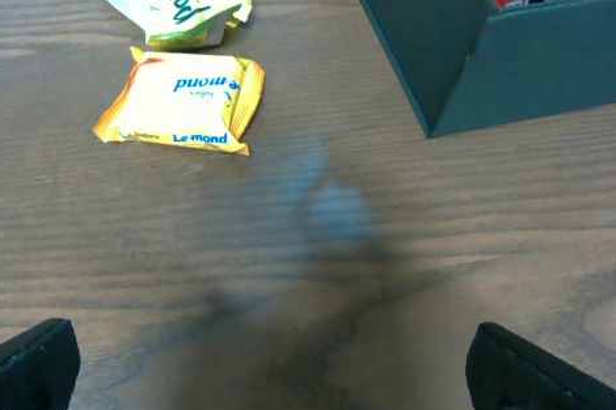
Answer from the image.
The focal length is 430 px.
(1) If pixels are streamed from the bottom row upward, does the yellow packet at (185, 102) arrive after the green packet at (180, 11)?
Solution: No
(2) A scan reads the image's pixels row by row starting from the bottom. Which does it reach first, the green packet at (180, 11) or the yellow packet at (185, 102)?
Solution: The yellow packet
